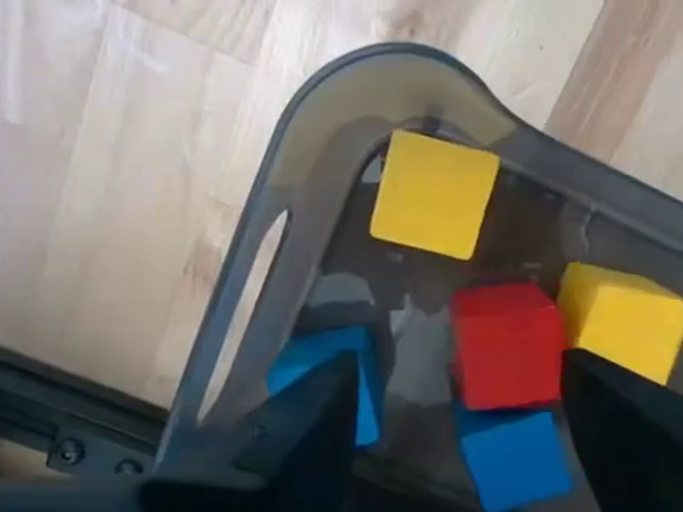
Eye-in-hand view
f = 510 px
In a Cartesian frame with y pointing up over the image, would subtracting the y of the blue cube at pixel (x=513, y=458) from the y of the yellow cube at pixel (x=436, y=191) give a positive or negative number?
positive
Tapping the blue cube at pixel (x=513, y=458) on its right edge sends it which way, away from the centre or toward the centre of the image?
toward the centre
